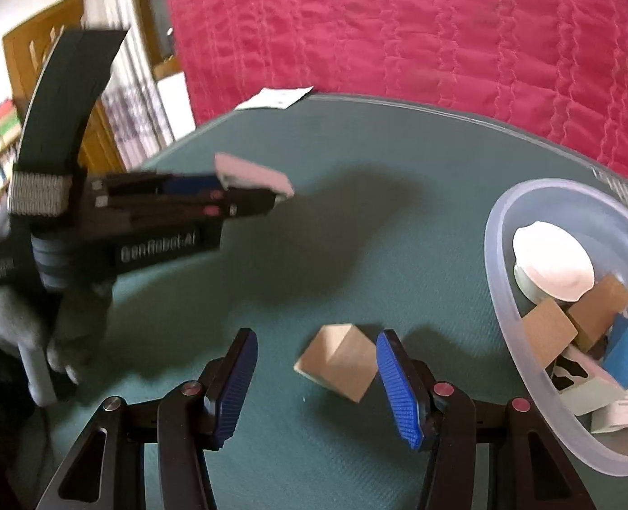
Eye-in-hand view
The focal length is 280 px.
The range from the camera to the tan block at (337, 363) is 118 mm.
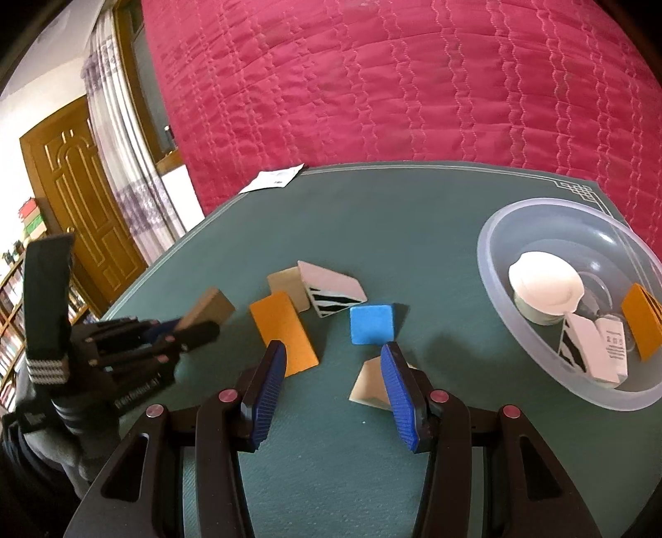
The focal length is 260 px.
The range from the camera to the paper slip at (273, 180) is 541 mm.
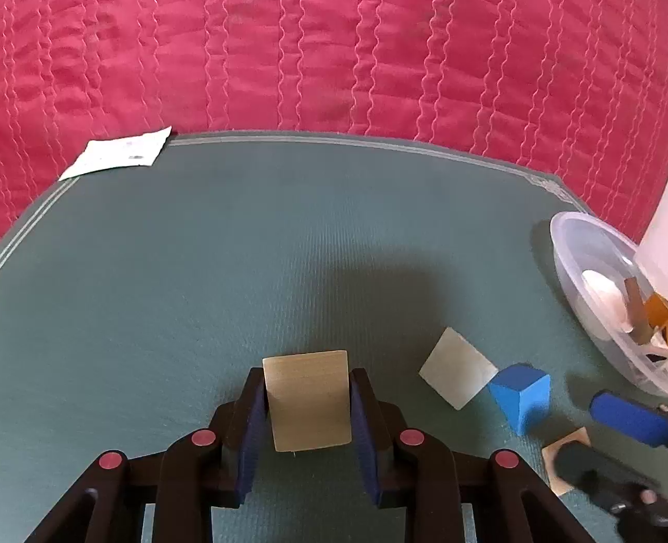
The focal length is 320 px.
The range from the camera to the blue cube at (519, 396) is 129 mm.
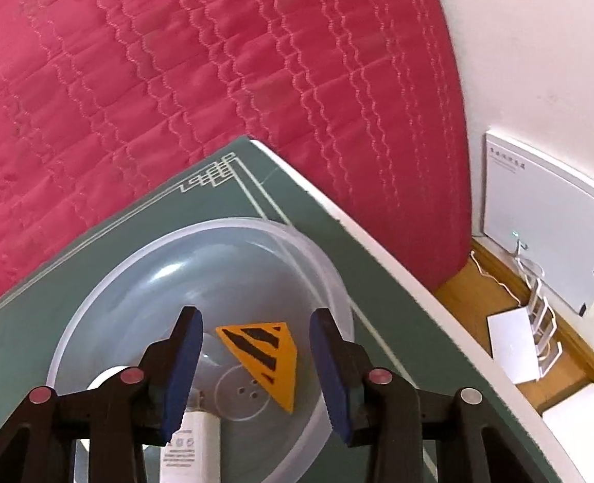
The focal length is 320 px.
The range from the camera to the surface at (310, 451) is 106 mm.
